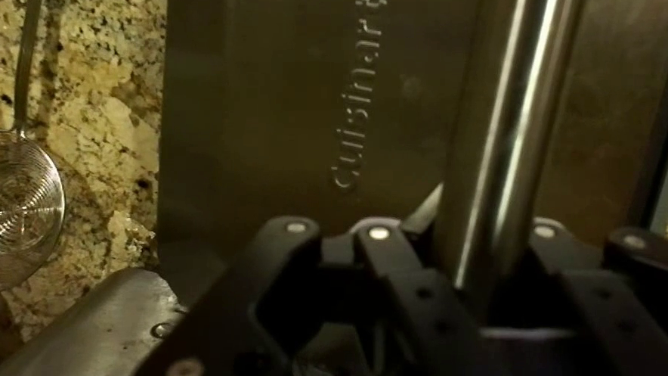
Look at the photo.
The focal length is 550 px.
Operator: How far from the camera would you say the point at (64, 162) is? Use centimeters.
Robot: 51 centimeters
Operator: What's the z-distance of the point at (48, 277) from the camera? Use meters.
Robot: 0.55 meters
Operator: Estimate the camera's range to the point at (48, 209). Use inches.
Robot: 21 inches
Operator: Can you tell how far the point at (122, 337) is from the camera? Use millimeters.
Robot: 418 millimeters
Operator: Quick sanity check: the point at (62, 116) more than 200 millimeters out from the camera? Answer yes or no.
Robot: yes
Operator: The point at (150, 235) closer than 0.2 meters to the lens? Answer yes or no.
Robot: no
